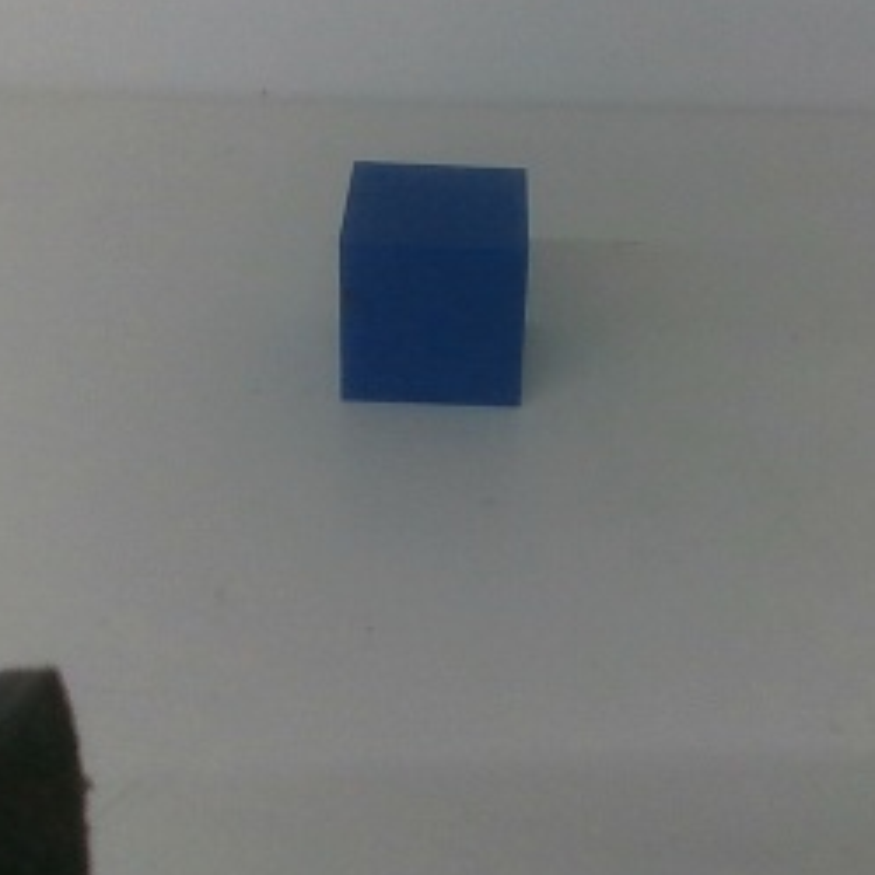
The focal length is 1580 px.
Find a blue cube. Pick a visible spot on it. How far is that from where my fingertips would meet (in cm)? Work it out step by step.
Where the fingertips would meet: at (573, 774), depth: about 11.9 cm
Blue cube: at (432, 218), depth: about 42.3 cm
Ahead = object depth - fingertip depth = 42.3 - 11.9 = 30.4 cm
Right of the fingertips: about -2.7 cm
Down from the fingertips: about -6.9 cm
Total distance = sqrt(ahead^2 + right^2 + down^2) = sqrt(30.4^2 + (-2.7)^2 + (-6.9)^2) = 31.3 cm
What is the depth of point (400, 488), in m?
0.409
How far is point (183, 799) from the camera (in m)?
0.315
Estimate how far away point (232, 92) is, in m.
0.614
